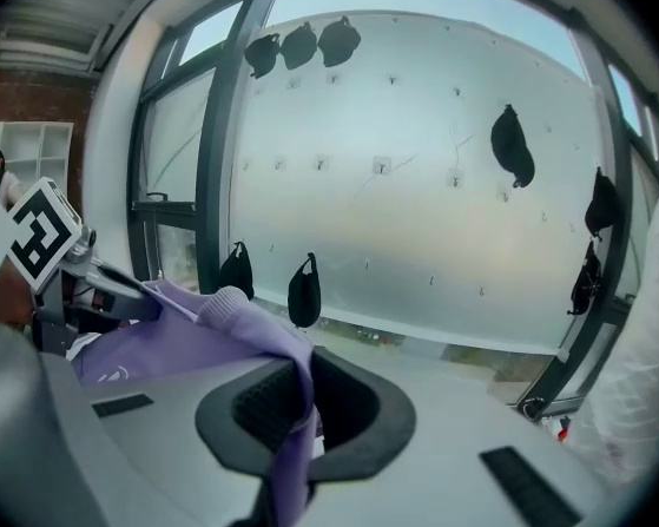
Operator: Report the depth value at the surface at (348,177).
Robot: About 20.6 in
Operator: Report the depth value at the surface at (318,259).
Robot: About 24.2 in
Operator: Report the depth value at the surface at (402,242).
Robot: About 20.9 in
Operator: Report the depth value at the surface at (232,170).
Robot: About 24.1 in
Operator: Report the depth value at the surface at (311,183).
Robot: About 21.8 in
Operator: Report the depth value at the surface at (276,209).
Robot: About 23.9 in
